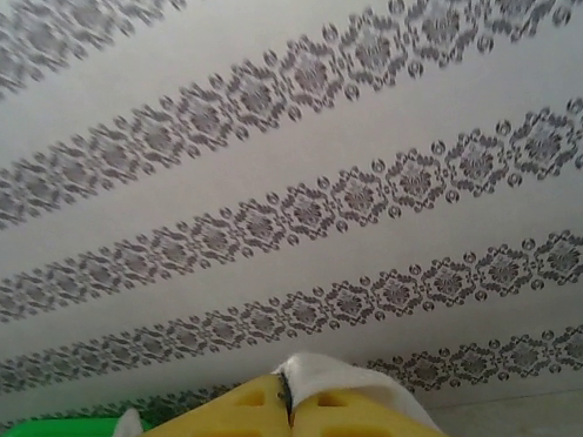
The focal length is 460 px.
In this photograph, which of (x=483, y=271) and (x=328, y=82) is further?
(x=483, y=271)

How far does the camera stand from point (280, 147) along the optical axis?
474mm

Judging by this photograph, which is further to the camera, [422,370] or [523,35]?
[422,370]

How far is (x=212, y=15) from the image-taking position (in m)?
0.421

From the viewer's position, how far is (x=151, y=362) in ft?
2.230

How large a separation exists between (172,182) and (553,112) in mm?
385

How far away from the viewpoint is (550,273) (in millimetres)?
492

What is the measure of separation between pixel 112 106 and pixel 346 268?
1.016 feet

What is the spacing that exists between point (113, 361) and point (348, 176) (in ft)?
1.543

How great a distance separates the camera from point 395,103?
0.432m

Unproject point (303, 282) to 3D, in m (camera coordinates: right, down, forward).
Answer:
(0.015, 0.077, 0.556)

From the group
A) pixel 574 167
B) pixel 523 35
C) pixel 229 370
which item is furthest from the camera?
pixel 229 370

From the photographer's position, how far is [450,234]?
0.489 metres

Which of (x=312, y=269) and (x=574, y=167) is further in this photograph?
(x=312, y=269)

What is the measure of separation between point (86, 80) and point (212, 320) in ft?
1.075

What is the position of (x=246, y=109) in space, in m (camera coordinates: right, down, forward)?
(-0.045, -0.108, 0.460)

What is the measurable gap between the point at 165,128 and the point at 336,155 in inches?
7.14

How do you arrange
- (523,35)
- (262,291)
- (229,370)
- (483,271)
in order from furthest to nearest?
(229,370)
(262,291)
(483,271)
(523,35)

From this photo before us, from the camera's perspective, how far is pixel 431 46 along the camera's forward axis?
402 mm

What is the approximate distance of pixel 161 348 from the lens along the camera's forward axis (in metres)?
0.659

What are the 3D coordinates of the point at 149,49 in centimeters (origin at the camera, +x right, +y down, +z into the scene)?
(-13.6, -16.2, 44.6)

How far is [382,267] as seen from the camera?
525mm

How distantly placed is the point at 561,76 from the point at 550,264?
198 millimetres
